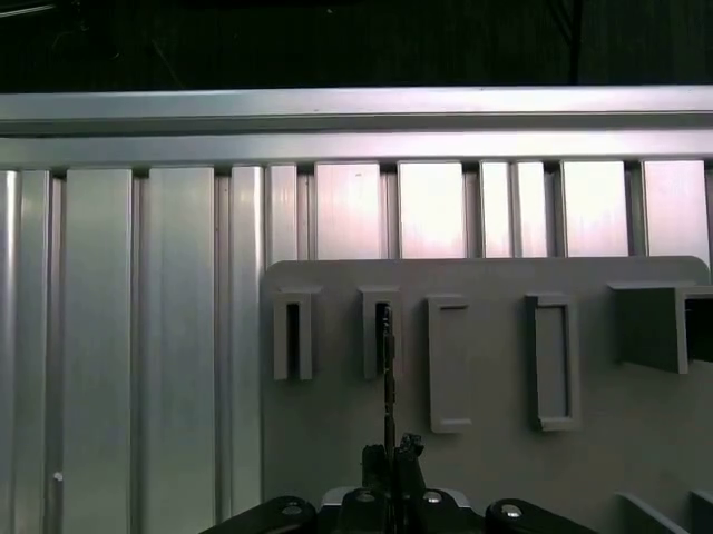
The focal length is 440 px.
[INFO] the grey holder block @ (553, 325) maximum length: 0.06 m
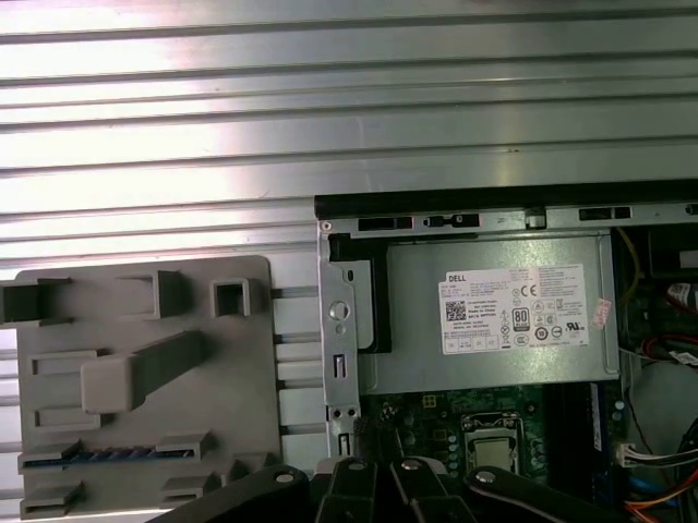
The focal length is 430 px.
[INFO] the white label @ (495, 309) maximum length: 0.08 m
